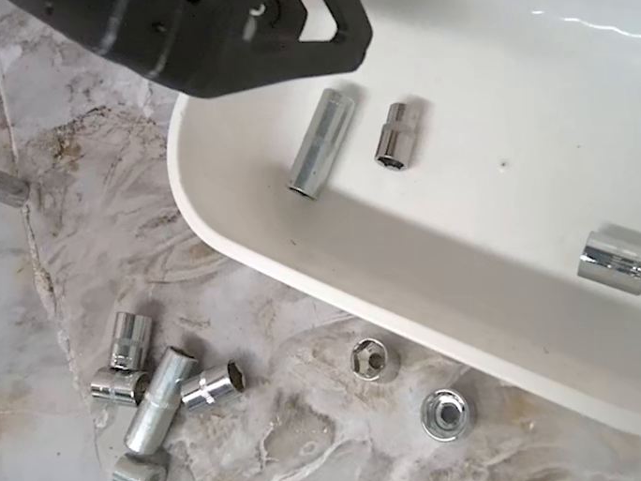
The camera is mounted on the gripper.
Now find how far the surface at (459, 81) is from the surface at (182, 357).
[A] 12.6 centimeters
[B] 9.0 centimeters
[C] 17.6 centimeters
C
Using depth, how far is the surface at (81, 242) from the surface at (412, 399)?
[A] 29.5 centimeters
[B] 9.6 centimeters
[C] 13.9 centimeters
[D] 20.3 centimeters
D
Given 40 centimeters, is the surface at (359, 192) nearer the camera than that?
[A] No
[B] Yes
B
